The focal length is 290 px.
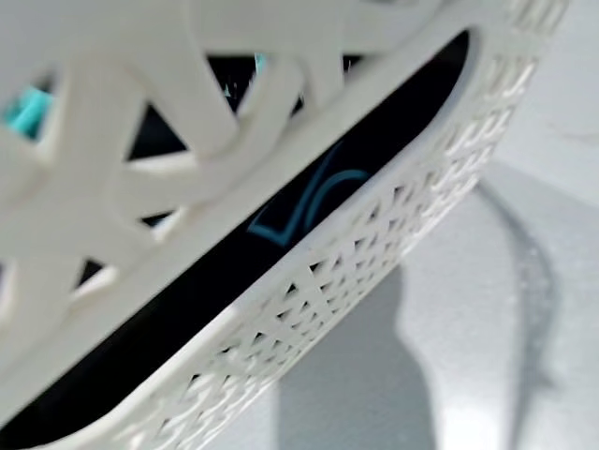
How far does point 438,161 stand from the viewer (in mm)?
101

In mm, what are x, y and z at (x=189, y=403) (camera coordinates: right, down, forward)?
(-30, 51, 92)

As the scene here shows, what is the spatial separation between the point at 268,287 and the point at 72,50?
0.200ft

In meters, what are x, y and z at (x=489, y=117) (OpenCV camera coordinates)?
(0.074, -0.044, 0.107)

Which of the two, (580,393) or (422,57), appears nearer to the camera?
(422,57)

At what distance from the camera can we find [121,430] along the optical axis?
7.4 cm

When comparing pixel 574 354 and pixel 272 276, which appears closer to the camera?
pixel 272 276

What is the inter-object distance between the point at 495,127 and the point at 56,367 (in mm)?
173

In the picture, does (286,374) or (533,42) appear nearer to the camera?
(533,42)

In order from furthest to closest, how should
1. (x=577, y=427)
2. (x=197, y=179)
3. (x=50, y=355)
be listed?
(x=577, y=427)
(x=50, y=355)
(x=197, y=179)

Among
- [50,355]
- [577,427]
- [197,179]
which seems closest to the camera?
[197,179]

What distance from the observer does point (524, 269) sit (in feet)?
0.509

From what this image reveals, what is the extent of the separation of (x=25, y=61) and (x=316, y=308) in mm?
109

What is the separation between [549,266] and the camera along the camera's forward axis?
0.153 metres

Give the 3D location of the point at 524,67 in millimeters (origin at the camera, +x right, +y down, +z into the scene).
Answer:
(84, -60, 103)

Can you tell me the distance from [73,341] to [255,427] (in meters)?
0.108

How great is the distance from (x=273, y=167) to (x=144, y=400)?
0.212 feet

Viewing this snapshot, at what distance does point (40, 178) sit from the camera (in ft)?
0.126

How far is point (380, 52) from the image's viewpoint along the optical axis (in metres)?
0.058

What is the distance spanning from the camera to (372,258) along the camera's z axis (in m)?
0.129

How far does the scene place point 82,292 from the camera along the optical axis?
6.8 centimetres

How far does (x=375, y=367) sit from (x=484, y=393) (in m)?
0.048

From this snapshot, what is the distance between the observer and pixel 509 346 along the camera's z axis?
0.465 ft
